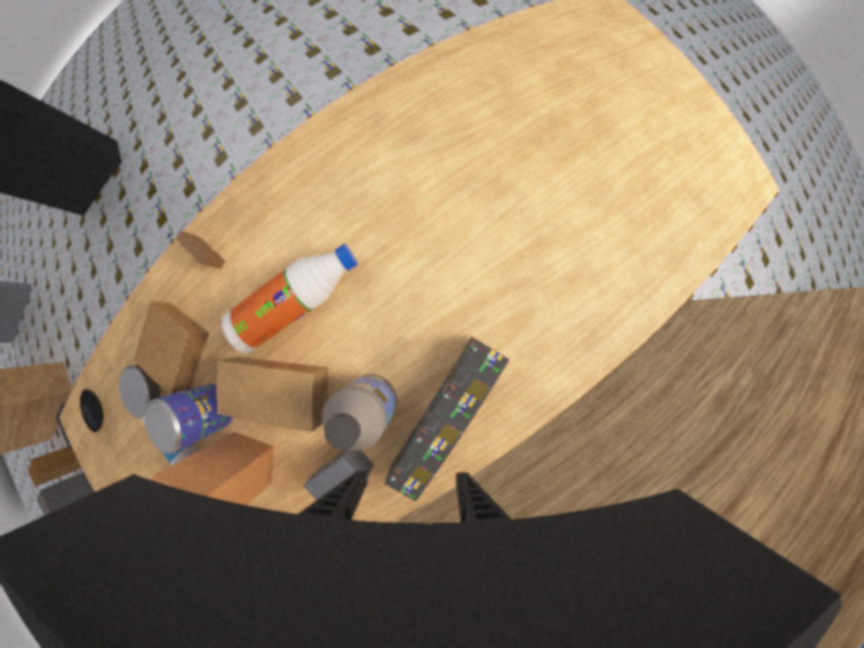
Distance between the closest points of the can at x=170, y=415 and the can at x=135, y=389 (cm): 8.9 cm
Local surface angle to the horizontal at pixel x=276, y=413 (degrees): 0°
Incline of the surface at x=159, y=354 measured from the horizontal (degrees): 0°
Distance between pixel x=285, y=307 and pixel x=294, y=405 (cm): 11.0 cm
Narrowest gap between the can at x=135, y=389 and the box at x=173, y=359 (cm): 1.8 cm
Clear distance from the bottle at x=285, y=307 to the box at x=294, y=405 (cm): 1.0 cm
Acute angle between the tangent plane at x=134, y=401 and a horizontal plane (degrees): 0°
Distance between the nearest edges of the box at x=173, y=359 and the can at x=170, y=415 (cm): 2.1 cm
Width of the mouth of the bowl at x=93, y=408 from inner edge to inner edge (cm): 8.2 cm
